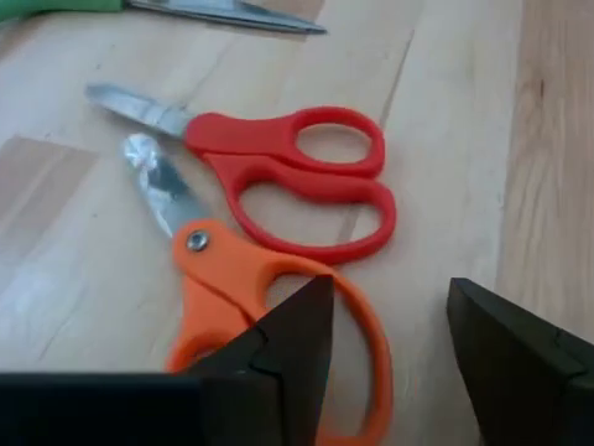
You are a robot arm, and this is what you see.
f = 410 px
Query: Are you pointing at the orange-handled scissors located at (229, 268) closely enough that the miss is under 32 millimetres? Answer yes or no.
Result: no
